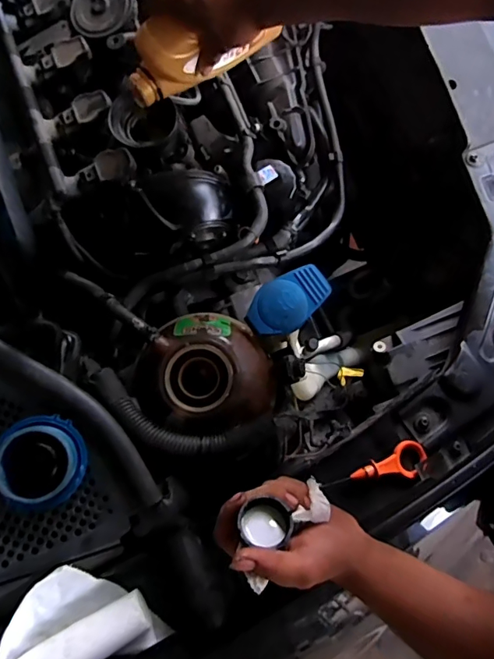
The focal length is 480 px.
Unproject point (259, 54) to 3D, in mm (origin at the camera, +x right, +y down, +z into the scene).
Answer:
(20, -381, 650)

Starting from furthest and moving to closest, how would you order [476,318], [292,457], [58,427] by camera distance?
1. [476,318]
2. [292,457]
3. [58,427]

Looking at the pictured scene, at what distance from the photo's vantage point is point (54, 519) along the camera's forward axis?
438mm

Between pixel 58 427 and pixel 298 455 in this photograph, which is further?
pixel 298 455

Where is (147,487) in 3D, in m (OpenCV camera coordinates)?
(-0.087, 0.141, 0.438)

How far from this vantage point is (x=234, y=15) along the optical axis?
456 millimetres

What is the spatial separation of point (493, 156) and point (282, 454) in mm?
480

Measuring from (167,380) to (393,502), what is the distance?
0.27 meters

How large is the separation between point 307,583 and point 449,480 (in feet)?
0.72

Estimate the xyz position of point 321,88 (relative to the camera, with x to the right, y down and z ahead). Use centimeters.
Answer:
(11.1, -35.3, 68.2)

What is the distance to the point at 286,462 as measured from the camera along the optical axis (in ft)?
1.65

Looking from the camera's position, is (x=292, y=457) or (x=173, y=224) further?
(x=173, y=224)

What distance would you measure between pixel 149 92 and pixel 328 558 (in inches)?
20.56

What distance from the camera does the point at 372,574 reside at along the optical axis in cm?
38.9

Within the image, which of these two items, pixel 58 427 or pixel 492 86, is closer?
pixel 58 427

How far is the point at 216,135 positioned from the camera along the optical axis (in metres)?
0.61

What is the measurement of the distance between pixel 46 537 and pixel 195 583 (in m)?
0.14

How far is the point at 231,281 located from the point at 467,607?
1.522ft

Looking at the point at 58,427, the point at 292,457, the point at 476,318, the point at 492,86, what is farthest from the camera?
the point at 492,86

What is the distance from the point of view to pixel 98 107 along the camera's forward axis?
611mm

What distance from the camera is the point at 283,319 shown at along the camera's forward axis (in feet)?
1.74

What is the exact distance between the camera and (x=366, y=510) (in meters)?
0.49

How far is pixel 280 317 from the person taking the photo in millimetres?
531
